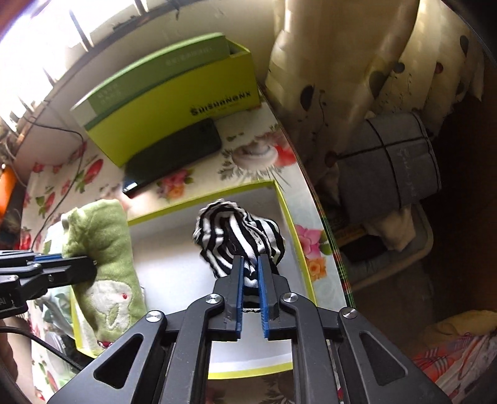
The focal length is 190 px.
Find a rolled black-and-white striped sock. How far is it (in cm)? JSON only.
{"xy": [236, 236], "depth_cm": 12.3}
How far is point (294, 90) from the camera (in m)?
0.232
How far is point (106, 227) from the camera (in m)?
0.108
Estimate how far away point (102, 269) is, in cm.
10.2
